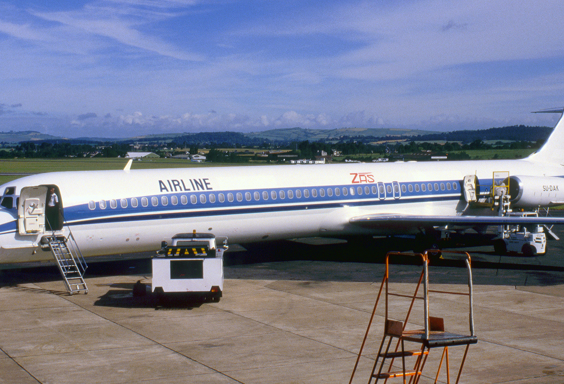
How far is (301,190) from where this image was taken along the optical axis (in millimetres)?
23823

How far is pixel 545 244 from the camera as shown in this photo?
26.1m

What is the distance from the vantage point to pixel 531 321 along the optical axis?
49.6ft

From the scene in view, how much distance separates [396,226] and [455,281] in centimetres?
487

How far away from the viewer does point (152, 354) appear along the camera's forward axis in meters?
12.6

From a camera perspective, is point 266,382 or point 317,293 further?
point 317,293

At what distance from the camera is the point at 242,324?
1499 centimetres

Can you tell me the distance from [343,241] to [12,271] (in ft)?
49.2

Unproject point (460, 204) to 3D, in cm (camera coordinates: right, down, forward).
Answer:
(786, 56, 2787)

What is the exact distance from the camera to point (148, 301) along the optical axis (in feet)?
58.0

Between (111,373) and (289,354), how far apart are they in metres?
3.49

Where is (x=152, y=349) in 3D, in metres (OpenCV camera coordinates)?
(-2.70, 3.28, 12.97)

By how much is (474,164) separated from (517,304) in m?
12.7

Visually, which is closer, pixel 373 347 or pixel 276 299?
pixel 373 347

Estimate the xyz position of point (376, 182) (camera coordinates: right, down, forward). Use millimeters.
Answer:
(3859, -387, 25698)

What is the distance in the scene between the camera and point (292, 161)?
79.7 m

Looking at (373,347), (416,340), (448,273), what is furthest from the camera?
(448,273)

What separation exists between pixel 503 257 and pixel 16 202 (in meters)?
18.4

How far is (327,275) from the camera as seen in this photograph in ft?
70.8

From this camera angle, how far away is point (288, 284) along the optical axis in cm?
1994

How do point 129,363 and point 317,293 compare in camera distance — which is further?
point 317,293

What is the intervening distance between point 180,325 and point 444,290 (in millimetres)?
8254

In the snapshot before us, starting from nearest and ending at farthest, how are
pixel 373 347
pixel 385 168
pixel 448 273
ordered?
1. pixel 373 347
2. pixel 448 273
3. pixel 385 168
